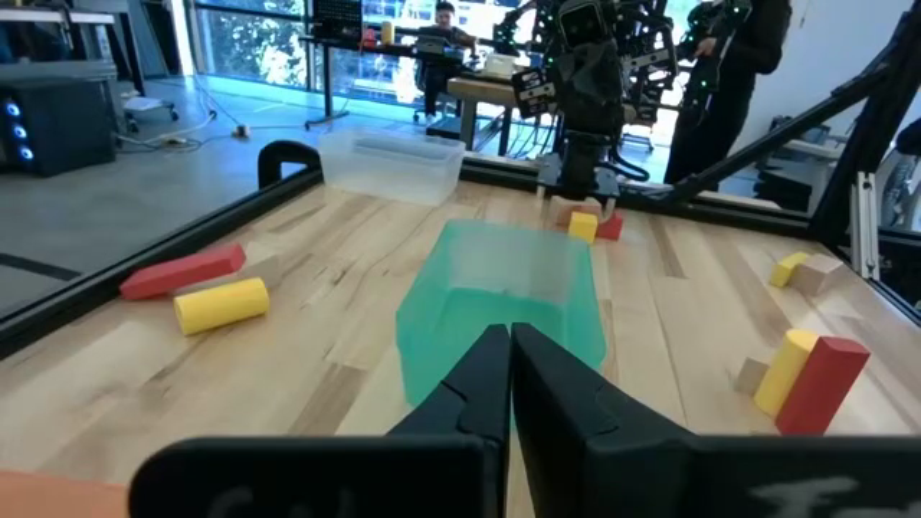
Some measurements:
Edge to edge, how wide is the yellow cylinder at 209,308? Measure in centimeters.
Answer:
2.8 cm
Identify whichever of the pale wood block at 820,272 and the yellow cylinder at 209,308 lies farther from the camera.
Answer:
the pale wood block
